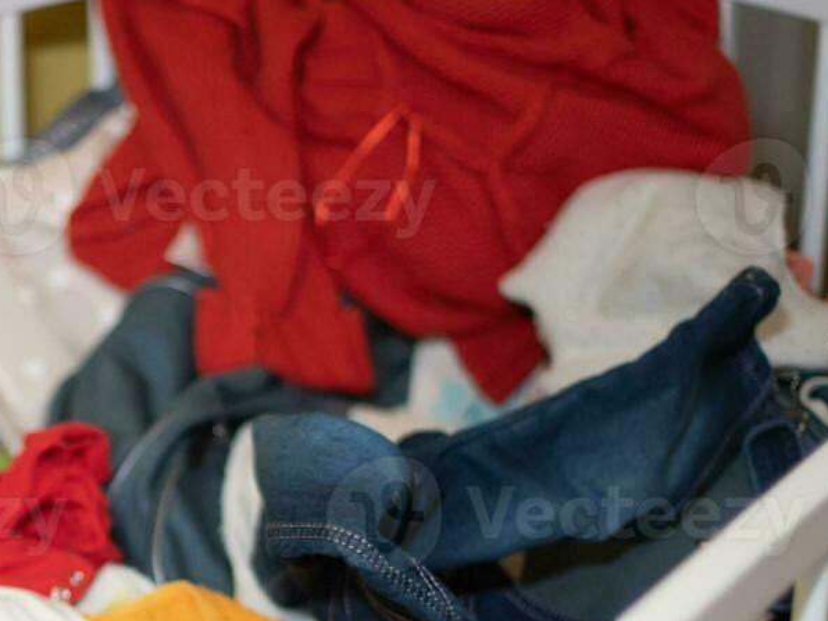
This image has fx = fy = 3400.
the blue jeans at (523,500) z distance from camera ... 1.98m
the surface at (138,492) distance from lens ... 2.14m
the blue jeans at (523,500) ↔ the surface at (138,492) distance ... 0.28m
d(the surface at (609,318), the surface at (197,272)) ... 0.30m
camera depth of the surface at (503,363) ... 2.27m
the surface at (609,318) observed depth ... 2.15m
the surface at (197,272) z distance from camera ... 2.31m
